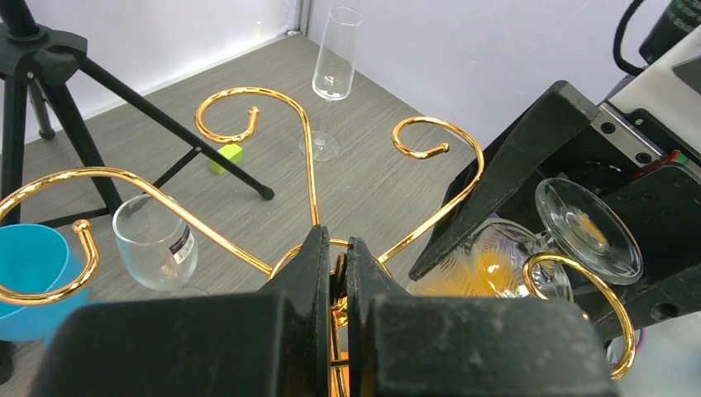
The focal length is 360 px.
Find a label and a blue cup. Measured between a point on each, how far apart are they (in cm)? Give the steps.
Label: pixel (181, 248), depth: about 28.1 cm
Blue cup: pixel (40, 265), depth: about 32.5 cm
Gap in the image plane: about 15.4 cm
Depth gap = 32.5 - 28.1 = 4.4 cm
Straight-line distance = sqrt(gap in the image plane^2 + depth gap^2) = sqrt(15.4^2 + 4.4^2) = 16.0 cm
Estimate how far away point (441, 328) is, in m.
0.033
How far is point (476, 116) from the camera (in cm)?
75.4
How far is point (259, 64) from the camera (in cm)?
75.7
